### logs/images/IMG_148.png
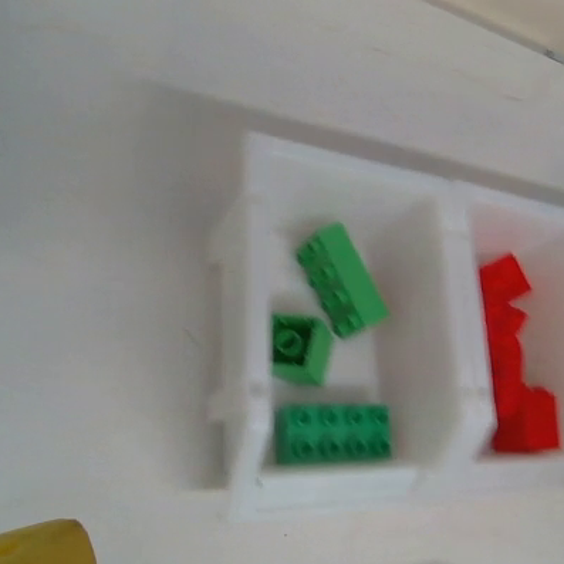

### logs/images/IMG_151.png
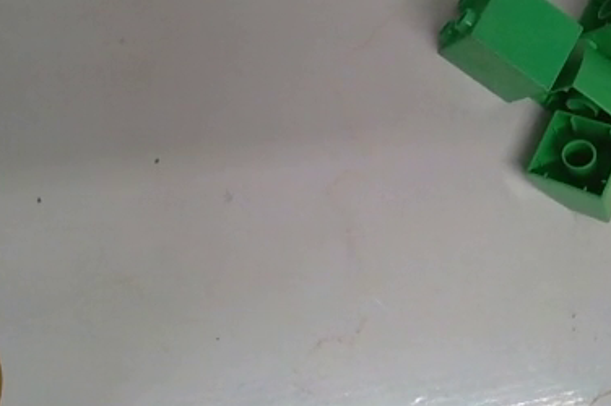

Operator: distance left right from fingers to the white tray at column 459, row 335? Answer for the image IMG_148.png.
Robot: Right 49 mm
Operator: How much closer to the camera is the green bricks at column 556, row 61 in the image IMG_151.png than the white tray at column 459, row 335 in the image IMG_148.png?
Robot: 48 mm
